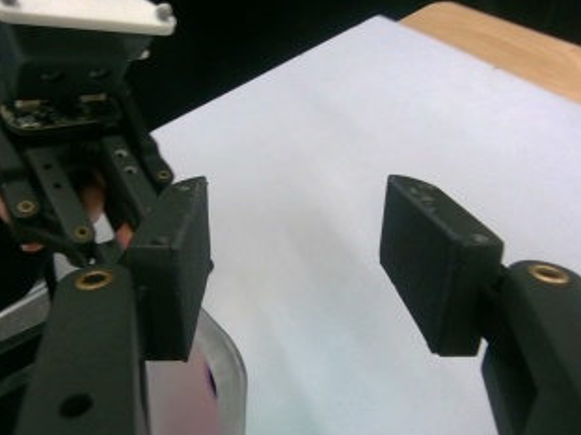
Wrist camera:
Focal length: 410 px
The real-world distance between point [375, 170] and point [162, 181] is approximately 24.0 cm.
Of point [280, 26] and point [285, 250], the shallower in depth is point [285, 250].
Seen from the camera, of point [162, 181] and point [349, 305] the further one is point [349, 305].
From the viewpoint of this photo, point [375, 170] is 38.1 cm away.
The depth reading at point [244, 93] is 50.4 cm.
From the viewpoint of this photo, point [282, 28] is 103.1 cm away.
